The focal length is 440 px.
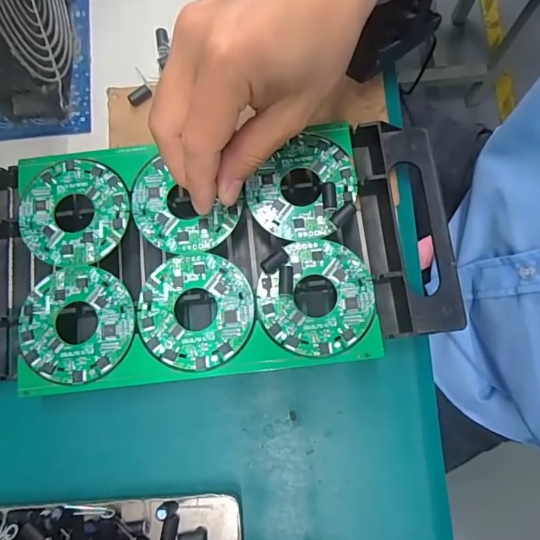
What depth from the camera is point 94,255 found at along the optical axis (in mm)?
269

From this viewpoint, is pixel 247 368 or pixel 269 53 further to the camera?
pixel 247 368

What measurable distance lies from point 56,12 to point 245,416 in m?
0.32

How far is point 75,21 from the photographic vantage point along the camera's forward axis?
33.9 centimetres

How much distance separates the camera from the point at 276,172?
0.901 feet

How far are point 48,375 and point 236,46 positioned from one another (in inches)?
8.10

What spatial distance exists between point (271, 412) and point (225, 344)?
0.204 ft

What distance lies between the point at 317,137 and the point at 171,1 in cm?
17.6

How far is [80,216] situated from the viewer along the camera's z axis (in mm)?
275

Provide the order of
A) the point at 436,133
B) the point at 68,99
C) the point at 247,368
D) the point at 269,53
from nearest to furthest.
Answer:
the point at 269,53
the point at 247,368
the point at 68,99
the point at 436,133

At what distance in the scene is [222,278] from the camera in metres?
0.26

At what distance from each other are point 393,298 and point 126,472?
0.20 metres

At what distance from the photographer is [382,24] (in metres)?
0.27

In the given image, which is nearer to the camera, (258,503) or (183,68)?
(183,68)

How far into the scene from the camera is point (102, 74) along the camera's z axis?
33.1 cm

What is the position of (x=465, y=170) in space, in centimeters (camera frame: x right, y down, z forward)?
(21.8, -11.1, 48.7)

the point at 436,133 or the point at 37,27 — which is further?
the point at 436,133

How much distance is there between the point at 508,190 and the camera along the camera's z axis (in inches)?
13.78

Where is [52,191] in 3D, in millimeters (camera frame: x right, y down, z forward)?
(-138, -50, 277)

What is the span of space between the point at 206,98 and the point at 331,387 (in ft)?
0.62

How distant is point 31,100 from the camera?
306 millimetres

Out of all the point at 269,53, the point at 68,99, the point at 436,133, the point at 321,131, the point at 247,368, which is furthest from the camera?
the point at 436,133

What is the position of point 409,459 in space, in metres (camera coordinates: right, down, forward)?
(0.087, 0.118, 0.271)
